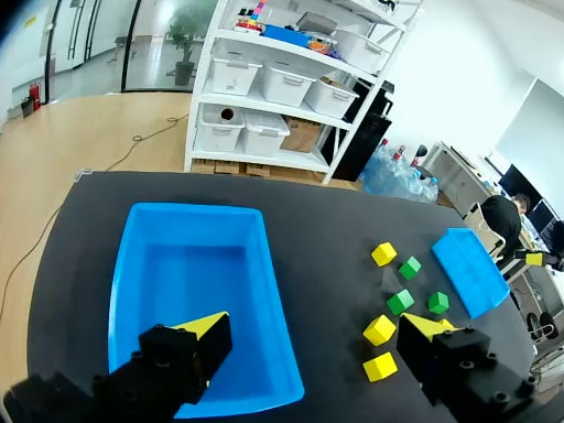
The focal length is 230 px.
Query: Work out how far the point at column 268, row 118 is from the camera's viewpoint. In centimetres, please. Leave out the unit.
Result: 157.1
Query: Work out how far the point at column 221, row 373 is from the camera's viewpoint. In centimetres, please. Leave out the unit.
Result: 20.2
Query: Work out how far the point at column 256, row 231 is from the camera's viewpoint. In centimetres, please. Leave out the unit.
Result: 28.5
